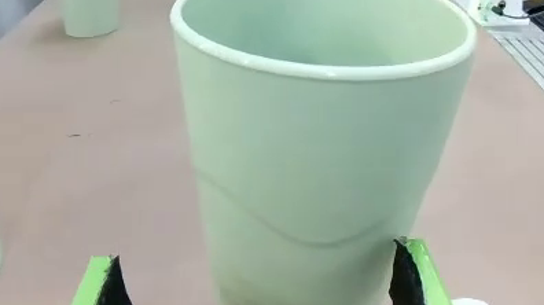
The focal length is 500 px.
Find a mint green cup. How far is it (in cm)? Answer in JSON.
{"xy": [324, 77], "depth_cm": 10.5}
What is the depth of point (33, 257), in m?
0.27
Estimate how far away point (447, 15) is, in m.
0.14
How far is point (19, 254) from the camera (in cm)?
27.0
